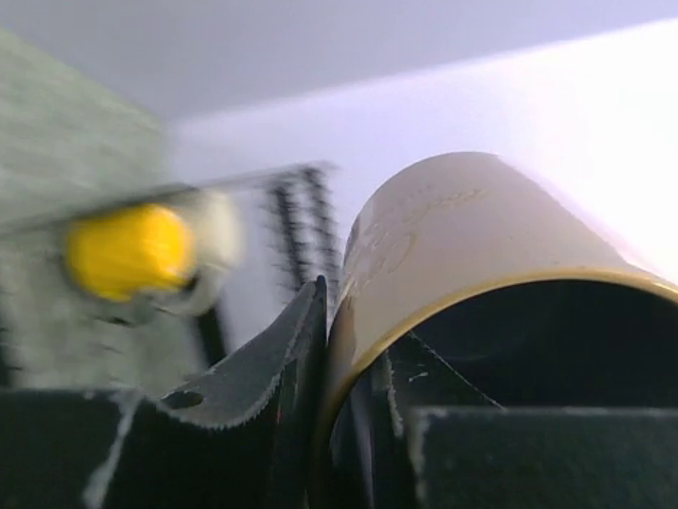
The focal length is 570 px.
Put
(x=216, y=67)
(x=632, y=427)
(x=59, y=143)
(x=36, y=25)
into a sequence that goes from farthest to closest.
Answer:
(x=216, y=67), (x=59, y=143), (x=36, y=25), (x=632, y=427)

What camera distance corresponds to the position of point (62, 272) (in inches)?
23.92

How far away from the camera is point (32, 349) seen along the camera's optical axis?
21.75 inches

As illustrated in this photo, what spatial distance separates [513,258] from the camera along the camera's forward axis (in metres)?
0.10

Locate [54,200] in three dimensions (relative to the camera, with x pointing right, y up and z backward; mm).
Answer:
(-309, 60, -629)

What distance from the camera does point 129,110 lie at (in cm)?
84.1

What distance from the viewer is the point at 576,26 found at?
80.0cm

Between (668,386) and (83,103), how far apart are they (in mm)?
743

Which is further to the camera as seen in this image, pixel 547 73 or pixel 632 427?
pixel 547 73

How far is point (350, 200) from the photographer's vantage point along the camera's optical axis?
866 mm

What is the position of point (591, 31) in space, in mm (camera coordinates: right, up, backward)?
(390, 345, -833)

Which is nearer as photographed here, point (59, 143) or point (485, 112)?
point (59, 143)

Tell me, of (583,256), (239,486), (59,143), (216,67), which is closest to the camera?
(239,486)

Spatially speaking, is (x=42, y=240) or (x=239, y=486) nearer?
(x=239, y=486)

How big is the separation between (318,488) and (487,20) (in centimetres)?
75.9

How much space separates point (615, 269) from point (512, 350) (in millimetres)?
108

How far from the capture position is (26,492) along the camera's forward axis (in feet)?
0.11

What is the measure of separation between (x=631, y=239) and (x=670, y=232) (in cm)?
5.9

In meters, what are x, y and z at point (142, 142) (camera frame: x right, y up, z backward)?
(-0.297, 0.171, -0.867)

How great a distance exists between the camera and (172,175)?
35.62 inches

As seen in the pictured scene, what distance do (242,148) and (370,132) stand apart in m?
0.20

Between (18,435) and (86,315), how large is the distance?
0.66 m

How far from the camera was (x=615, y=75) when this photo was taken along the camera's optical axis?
82.6 cm
